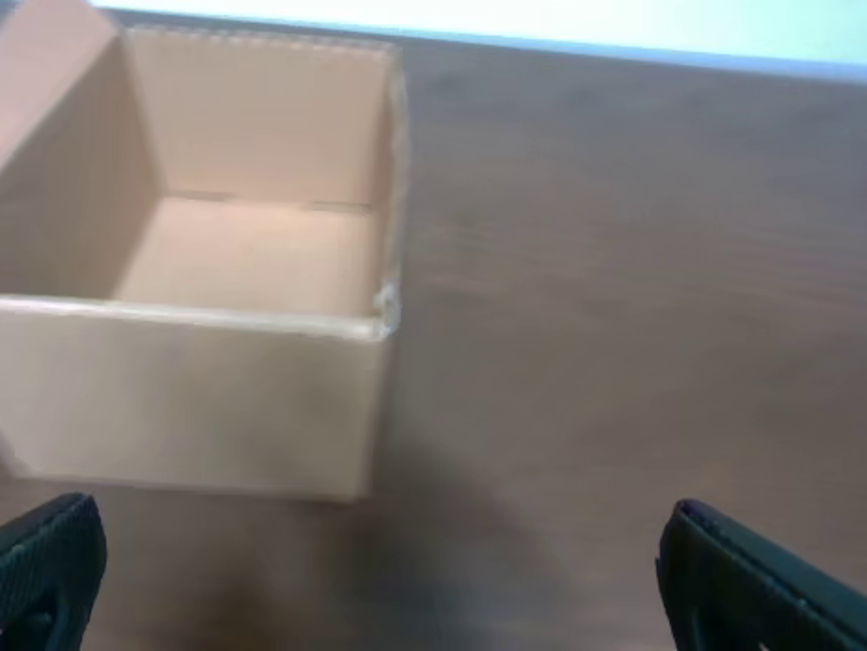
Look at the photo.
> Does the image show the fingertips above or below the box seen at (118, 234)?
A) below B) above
A)
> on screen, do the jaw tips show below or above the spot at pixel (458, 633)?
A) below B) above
B)
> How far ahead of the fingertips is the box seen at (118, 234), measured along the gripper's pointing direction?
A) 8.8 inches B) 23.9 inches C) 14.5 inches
A)
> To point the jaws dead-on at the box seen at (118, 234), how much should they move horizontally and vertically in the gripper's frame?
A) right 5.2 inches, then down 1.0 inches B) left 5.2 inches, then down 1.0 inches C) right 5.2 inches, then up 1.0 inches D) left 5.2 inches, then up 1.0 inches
B)
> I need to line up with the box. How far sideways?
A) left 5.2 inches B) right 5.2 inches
A)
